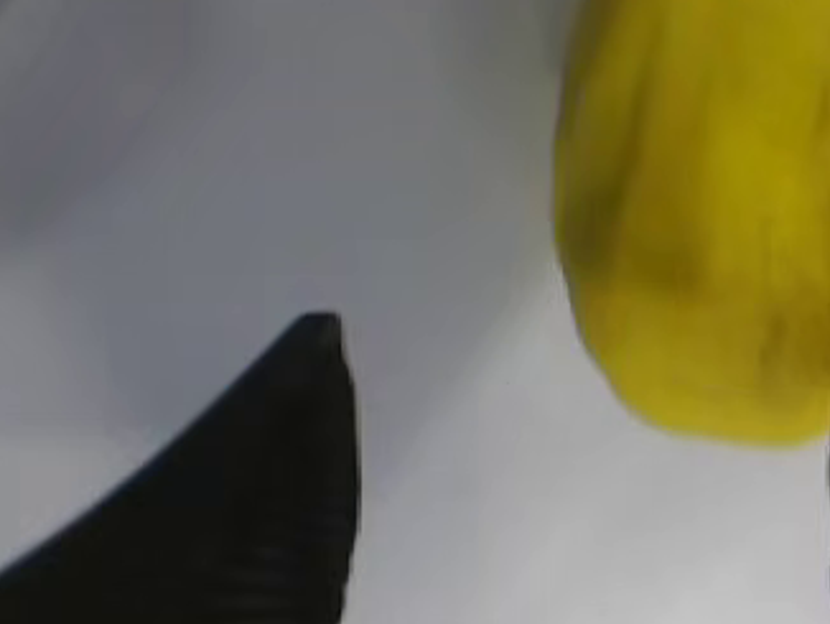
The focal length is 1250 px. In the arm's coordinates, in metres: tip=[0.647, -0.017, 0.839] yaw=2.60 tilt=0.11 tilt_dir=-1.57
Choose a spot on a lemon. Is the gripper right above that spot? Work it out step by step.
Lemon: at (775, 164)
Going straight down, the gripper lands at: (588, 341)
Error right in the picture ≈ 0.018 m
Error up in the picture ≈ 0.021 m
Picture right, in the arm's axes = (cos(yaw), sin(yaw)) = (cos(2.60), sin(2.60)) = (-0.857, 0.516)
Picture up, in the arm's axes = (-sin(yaw), cos(yaw)) = (-0.516, -0.857)
Move = error right × picture right + error up × picture up = 0.018 × (-0.857, 0.516) + 0.021 × (-0.516, -0.857) = (-0.026, -0.009) m
Goal = tip + move = (0.647, -0.017) + (-0.026, -0.009) = (0.621, -0.026) m
Length of the move = √((-0.026)² + (-0.009)²) = 0.028 m
Lined up (within 0.02 m)? 0.028 ≥ 0.02, so no
